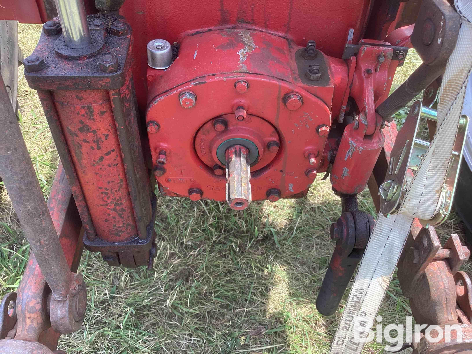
Prompt: Which is closest to the camera between pixel (x=211, y=84) and pixel (x=134, y=297)?
Response: Pixel (x=211, y=84)

Prompt: how far away is the metal breather cap located at (x=159, y=54) from the camera in this shot
(Unit: mm)
Response: 1012 mm

Prompt: Less than 1800 mm between the lens and pixel (x=55, y=281)?
Response: Yes

Prompt: What's the z-distance of pixel (x=245, y=85) from the camera, in mm?
Response: 972 mm

Prompt: Based on this photo, what's the distance between the metal breather cap located at (x=159, y=54) and pixel (x=245, y=85), in mm?
Response: 160 mm

